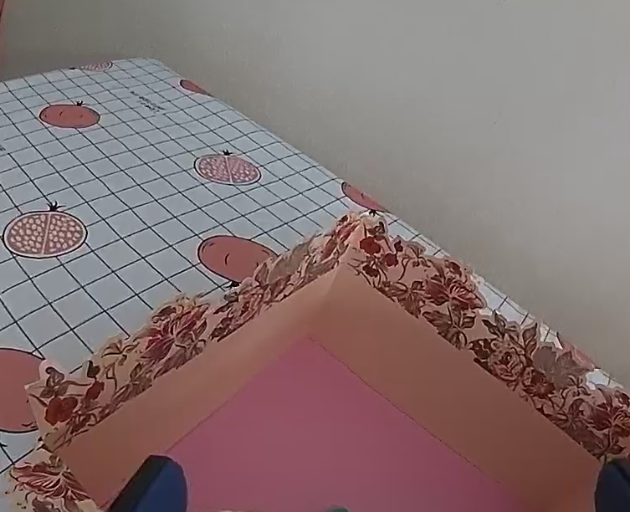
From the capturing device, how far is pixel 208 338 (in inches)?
9.39

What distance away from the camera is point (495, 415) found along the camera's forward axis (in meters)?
0.304

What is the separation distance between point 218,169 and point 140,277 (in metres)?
0.188

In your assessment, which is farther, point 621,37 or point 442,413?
point 621,37

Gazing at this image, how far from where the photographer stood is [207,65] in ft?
2.465

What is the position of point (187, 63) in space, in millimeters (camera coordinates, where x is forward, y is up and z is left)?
(775, 313, 211)

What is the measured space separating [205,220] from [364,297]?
18.5cm

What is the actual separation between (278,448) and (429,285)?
0.443 feet

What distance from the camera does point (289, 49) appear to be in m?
0.659

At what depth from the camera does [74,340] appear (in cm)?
30.9

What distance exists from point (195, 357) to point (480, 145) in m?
0.431

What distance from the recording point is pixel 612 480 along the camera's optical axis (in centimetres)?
8.5

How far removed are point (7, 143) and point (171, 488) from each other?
482 mm

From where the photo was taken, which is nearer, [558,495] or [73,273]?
[558,495]

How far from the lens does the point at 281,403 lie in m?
0.322

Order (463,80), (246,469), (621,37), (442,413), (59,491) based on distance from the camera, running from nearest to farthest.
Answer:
(59,491) < (246,469) < (442,413) < (621,37) < (463,80)

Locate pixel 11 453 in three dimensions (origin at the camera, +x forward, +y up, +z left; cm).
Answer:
(23.3, -10.1, 17.3)

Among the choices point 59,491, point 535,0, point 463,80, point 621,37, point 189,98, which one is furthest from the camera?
point 189,98

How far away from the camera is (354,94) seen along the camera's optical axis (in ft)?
2.047

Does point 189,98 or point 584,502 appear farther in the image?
point 189,98

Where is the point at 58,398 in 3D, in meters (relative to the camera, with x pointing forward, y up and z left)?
(0.165, -0.048, 0.095)

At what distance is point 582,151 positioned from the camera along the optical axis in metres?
0.483

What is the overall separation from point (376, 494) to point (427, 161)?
0.413 meters
